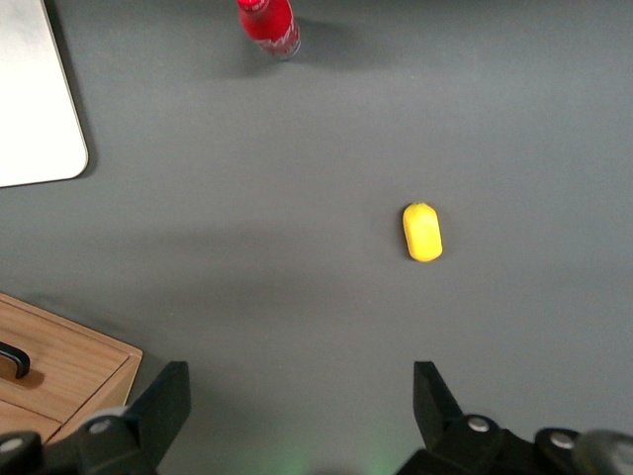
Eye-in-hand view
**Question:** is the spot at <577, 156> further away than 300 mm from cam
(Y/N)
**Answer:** Y

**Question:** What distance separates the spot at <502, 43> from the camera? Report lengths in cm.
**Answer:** Its depth is about 47.0 cm.

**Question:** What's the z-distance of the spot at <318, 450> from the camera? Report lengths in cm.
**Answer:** Roughly 66.5 cm.

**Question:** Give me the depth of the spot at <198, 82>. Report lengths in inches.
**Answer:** Roughly 19.3 in.

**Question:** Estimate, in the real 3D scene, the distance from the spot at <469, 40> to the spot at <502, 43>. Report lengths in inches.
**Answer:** That's roughly 1.7 in.

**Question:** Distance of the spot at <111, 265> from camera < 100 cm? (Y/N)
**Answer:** Y

